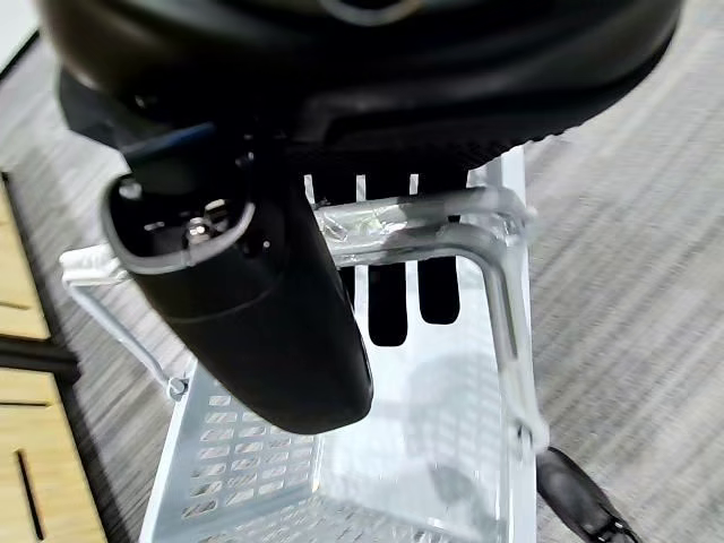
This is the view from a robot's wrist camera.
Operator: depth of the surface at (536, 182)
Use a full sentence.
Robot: The camera is separated from the surface at (536, 182) by 63.6 centimetres.
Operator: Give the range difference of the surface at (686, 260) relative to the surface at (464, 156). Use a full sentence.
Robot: Along the depth axis, the surface at (686, 260) lies beyond the surface at (464, 156) by 44.3 centimetres.
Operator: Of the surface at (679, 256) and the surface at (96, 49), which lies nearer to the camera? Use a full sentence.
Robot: Between the surface at (679, 256) and the surface at (96, 49), the one that comes first in depth is the surface at (96, 49).
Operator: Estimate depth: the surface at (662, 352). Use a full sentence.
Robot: The surface at (662, 352) is at a depth of 49.4 centimetres.
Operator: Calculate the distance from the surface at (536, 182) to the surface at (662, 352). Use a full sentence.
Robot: Between the surface at (536, 182) and the surface at (662, 352), the distance is 33.9 centimetres.
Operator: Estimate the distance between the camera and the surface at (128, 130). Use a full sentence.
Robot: Along the camera's viewing axis, the surface at (128, 130) is 5.0 centimetres out.
